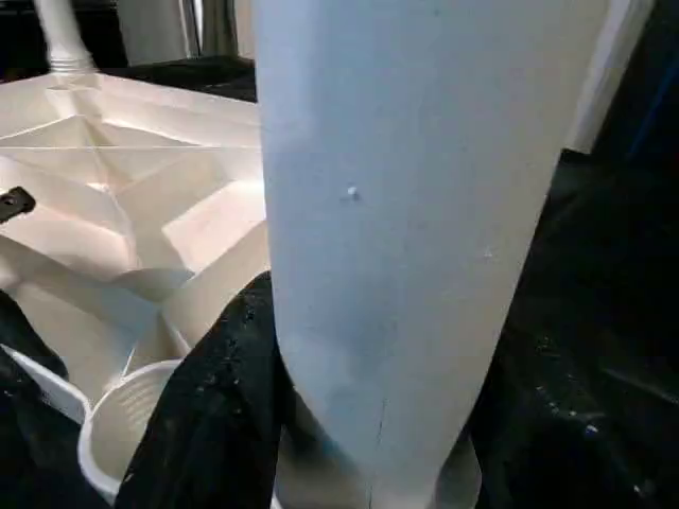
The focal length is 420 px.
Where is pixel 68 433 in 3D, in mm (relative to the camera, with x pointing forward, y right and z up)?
(180, -118, -76)

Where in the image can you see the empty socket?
(133,407)

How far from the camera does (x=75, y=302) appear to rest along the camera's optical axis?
0.244 meters

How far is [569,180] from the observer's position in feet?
1.450

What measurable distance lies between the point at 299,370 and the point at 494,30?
0.053m

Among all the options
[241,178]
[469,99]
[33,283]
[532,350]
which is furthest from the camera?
[241,178]

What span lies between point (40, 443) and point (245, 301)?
0.530 ft

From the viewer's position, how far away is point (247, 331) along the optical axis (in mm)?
69

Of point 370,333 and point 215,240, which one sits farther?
point 215,240

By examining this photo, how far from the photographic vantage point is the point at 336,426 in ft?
0.221

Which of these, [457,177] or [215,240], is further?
[215,240]

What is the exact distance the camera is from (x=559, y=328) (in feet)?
0.811

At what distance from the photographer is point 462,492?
0.078 m

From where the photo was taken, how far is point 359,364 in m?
0.061

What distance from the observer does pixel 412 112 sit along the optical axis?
0.045 meters

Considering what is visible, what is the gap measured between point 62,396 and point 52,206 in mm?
200

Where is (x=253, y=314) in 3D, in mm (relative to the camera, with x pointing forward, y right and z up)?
(73, -15, -10)
